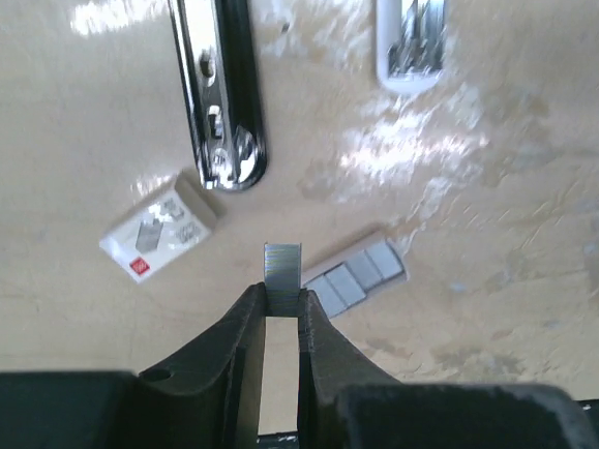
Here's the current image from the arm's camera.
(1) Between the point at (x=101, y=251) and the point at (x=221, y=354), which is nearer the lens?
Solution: The point at (x=221, y=354)
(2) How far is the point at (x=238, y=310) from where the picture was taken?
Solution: Approx. 11.3 cm
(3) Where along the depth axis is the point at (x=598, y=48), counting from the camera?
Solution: Approx. 18.1 cm
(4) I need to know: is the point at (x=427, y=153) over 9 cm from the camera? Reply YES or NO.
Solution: YES
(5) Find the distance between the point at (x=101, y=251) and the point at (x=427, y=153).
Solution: Approx. 18.7 cm
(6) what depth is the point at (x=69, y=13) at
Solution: Approx. 18.0 cm
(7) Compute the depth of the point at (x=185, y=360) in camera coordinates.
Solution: Approx. 8.0 cm
